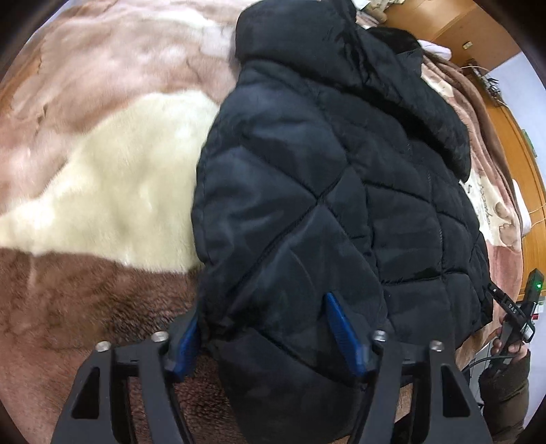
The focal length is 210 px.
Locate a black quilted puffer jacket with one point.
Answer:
(324, 205)

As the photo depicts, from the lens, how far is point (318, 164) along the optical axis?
129 mm

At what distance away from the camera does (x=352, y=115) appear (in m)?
0.18

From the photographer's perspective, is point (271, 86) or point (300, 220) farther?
point (271, 86)

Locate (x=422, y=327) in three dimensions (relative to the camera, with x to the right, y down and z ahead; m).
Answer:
(0.134, 0.077, 0.137)

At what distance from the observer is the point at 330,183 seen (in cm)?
12.9

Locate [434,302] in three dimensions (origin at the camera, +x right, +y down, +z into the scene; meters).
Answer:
(0.159, 0.061, 0.150)

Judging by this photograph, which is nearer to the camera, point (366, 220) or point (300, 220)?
point (300, 220)

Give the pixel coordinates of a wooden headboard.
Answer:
(525, 178)

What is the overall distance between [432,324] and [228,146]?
0.729 ft

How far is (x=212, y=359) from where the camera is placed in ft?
0.39

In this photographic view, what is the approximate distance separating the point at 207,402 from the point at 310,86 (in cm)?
27.8

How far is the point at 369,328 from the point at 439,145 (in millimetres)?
340

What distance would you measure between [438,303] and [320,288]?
6.01 inches

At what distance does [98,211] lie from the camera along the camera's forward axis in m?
0.11

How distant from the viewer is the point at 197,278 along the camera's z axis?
0.13 meters

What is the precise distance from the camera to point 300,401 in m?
0.09

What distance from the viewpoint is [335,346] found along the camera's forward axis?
9.6 centimetres

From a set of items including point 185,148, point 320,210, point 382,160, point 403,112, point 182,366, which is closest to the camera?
point 182,366
